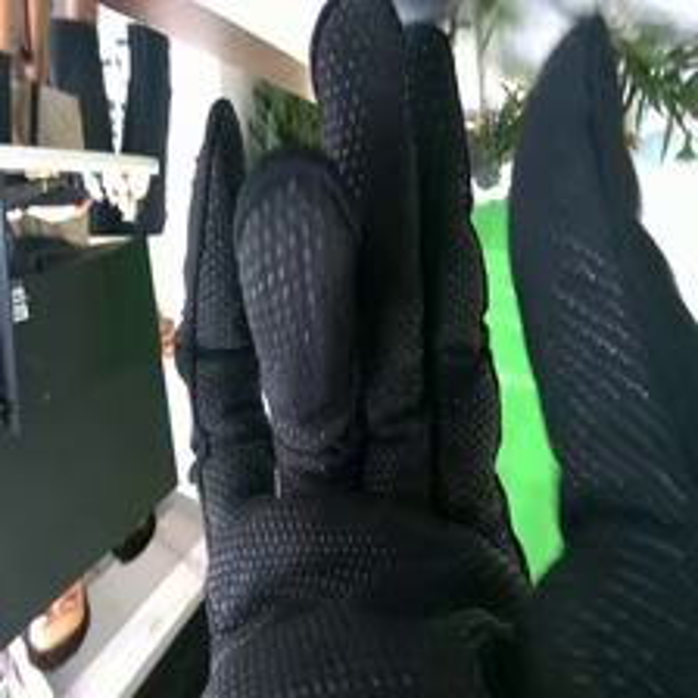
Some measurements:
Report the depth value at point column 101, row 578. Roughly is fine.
The camera is 9 ft from point column 101, row 578.
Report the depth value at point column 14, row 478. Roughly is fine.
The camera is 2 ft from point column 14, row 478.
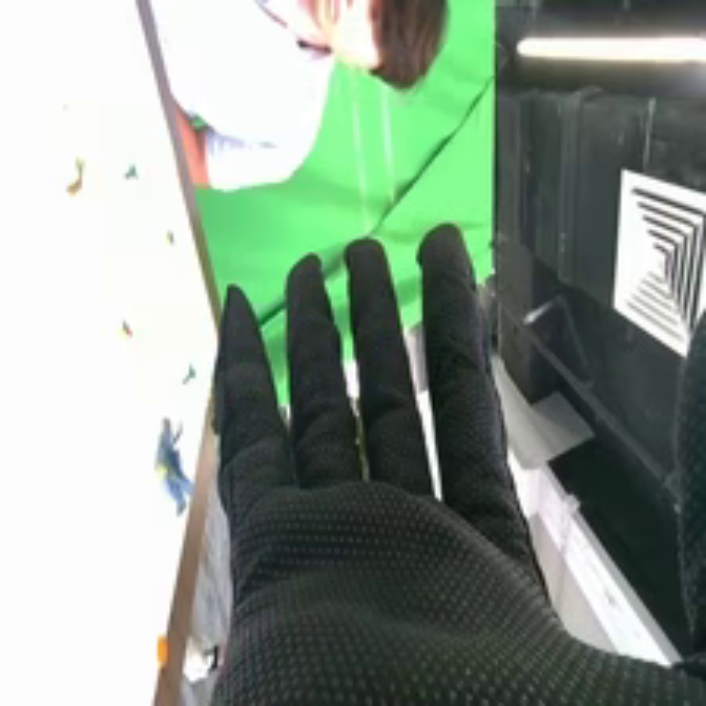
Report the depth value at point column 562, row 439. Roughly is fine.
The camera is 10 ft from point column 562, row 439.
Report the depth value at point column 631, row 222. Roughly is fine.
The camera is 6 ft from point column 631, row 222.
